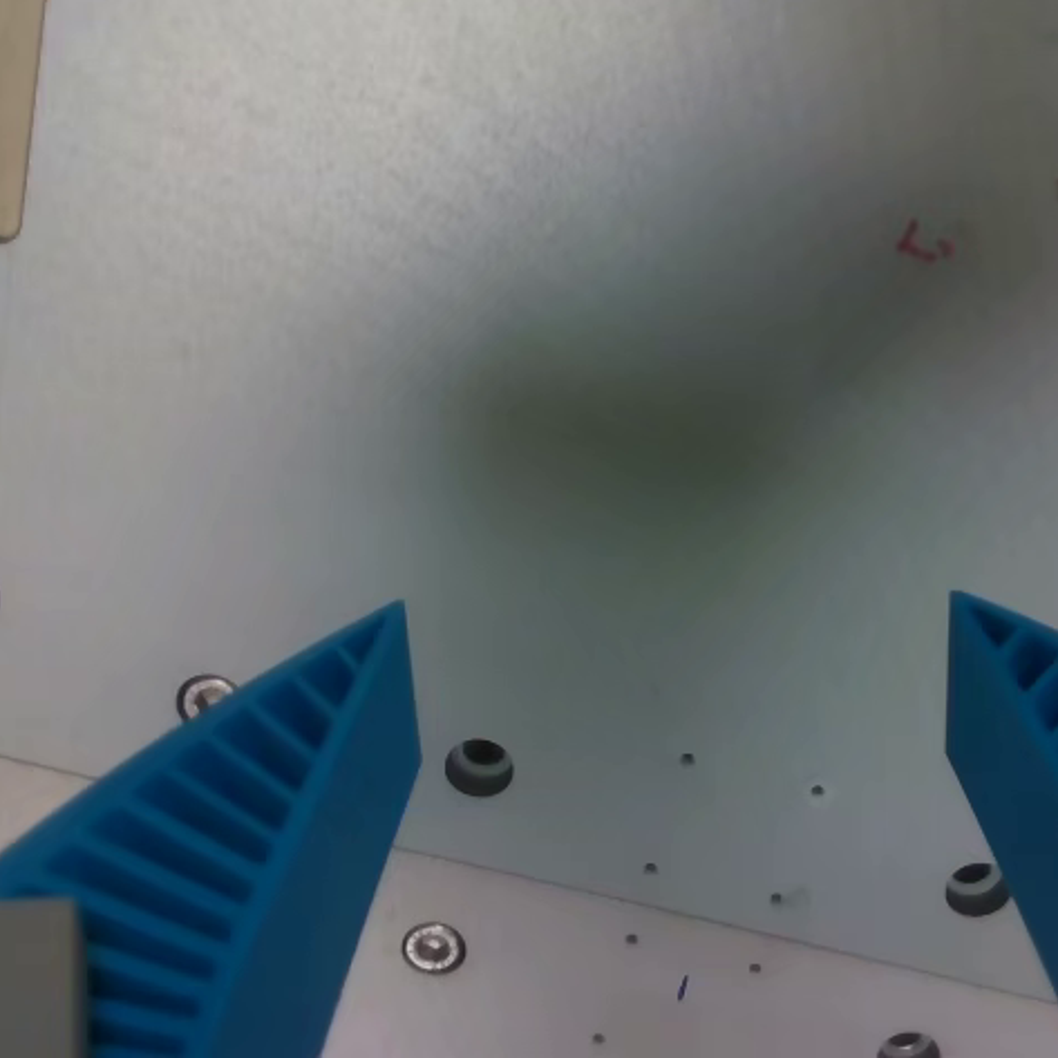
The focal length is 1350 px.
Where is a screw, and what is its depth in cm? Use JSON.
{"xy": [435, 949], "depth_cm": 38.8}
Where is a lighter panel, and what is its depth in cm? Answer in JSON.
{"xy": [616, 969], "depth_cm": 39.0}
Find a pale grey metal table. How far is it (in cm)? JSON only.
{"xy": [616, 253], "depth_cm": 31.0}
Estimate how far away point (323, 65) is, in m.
0.294
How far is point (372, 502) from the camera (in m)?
0.334
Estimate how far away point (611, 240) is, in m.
0.309
